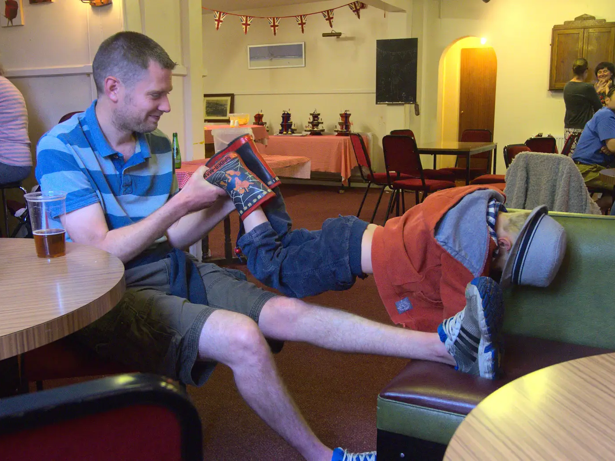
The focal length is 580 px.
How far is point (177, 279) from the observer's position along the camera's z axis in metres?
1.63

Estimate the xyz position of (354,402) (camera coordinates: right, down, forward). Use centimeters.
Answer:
(17, 61, 205)

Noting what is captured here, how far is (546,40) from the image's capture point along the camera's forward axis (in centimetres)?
725

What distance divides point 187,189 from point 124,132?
0.29 meters

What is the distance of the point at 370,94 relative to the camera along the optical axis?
8.17 meters

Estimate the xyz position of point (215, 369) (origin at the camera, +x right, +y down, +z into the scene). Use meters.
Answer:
(-0.38, 0.57, 2.38)

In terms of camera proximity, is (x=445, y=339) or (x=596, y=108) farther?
(x=596, y=108)

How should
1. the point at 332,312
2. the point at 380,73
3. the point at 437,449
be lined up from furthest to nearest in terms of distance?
the point at 380,73, the point at 332,312, the point at 437,449

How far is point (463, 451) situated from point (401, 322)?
1.10m

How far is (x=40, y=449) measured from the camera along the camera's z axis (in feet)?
1.39

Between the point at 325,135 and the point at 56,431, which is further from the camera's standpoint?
the point at 325,135

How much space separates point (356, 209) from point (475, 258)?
482cm

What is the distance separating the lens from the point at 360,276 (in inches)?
68.3

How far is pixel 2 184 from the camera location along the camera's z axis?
3.49 metres

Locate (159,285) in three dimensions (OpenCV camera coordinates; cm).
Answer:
(-41, 15, 161)

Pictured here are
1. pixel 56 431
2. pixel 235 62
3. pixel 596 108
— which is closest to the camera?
pixel 56 431

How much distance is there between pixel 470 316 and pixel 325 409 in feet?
2.97

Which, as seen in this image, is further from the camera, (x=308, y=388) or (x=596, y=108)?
(x=596, y=108)

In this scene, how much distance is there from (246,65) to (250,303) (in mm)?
8005

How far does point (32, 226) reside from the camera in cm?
128

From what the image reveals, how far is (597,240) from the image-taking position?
59.9 inches

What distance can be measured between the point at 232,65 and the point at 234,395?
25.6ft

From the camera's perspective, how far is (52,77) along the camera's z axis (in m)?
4.22
